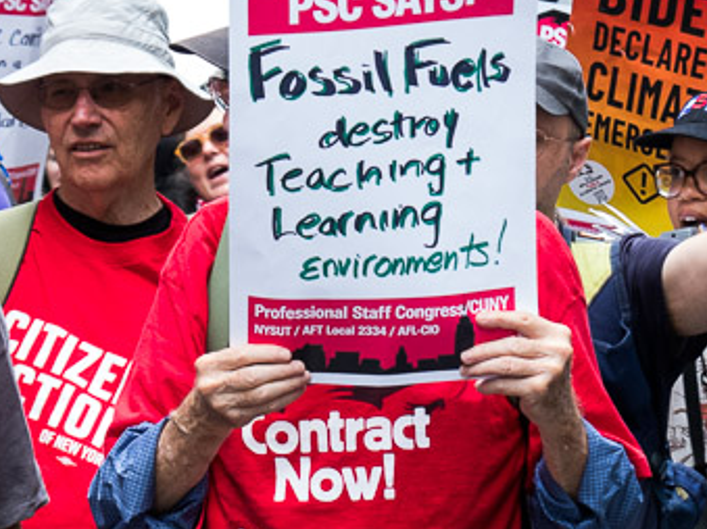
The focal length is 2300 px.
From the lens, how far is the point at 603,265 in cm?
418

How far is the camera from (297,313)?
3.21 m

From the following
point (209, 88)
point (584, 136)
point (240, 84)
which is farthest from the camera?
point (209, 88)

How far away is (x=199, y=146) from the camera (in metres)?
6.47

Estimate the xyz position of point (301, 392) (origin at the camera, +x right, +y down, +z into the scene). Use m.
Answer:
(-0.07, 0.18, 3.18)

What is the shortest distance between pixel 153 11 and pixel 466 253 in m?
1.84

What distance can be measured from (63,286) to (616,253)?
3.71 ft

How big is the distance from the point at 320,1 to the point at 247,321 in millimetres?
460

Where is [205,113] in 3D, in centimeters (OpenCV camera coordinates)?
(-33, -34, 510)

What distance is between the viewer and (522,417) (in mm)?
3439

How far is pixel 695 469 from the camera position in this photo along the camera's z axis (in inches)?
189

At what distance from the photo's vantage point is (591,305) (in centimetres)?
413

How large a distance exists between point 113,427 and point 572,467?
2.30 ft

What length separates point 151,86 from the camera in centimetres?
485

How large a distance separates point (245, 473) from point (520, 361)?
51 centimetres

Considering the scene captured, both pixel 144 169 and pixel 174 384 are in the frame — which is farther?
pixel 144 169

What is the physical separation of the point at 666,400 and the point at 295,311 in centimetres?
120

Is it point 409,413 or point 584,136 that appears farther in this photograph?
point 584,136

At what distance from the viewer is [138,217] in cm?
476

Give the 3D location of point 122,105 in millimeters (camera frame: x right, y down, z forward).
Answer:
(-481, -332, 4782)

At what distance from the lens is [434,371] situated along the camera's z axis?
125 inches

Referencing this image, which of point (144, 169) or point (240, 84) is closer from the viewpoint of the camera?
point (240, 84)

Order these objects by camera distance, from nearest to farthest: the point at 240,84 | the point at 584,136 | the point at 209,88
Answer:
the point at 240,84 → the point at 584,136 → the point at 209,88
